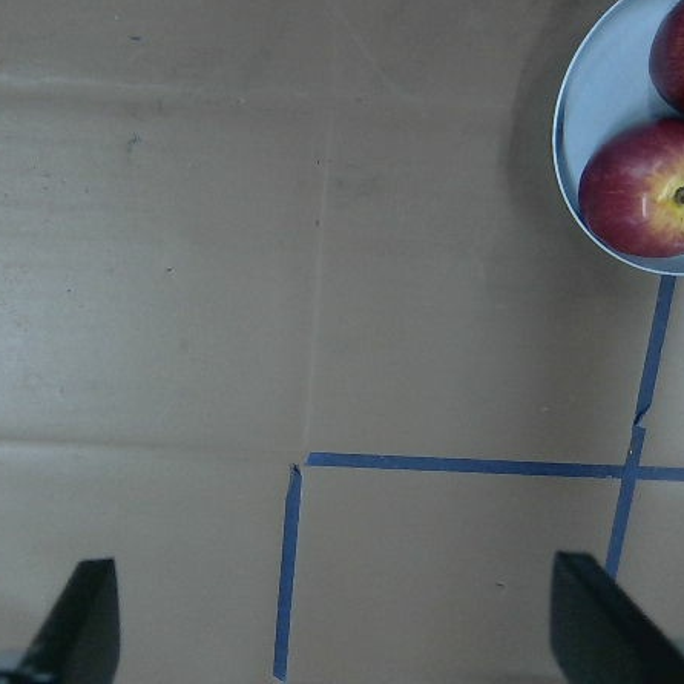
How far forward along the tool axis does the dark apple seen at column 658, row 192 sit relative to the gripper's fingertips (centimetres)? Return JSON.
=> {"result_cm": 24}
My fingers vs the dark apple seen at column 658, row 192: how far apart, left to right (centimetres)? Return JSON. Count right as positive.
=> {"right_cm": 19}
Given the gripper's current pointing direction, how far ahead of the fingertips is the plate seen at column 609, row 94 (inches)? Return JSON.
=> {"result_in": 11}
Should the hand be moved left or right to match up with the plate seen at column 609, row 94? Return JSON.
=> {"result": "right"}
